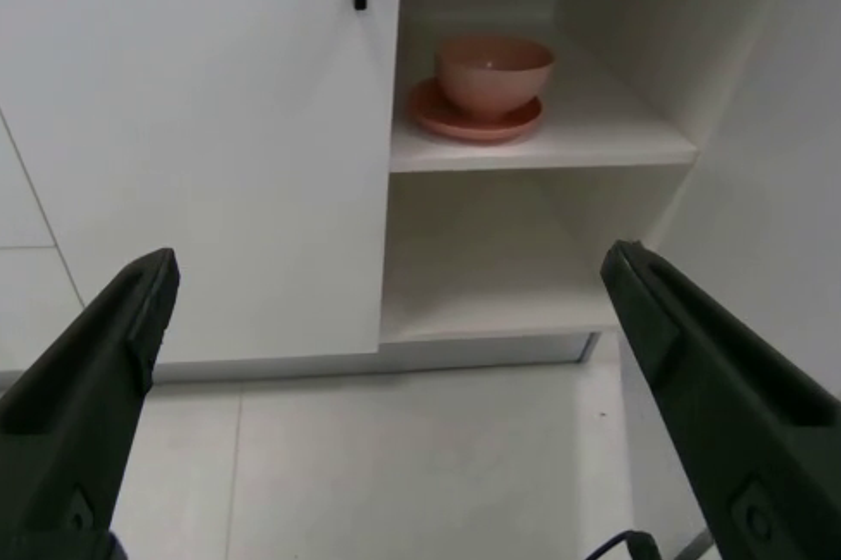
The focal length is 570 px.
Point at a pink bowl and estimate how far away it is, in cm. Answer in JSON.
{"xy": [478, 74], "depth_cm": 64.0}
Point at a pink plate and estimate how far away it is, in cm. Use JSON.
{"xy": [435, 112], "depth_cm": 68.7}
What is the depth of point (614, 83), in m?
0.781
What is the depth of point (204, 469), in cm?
78.0
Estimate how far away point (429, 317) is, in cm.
84.4
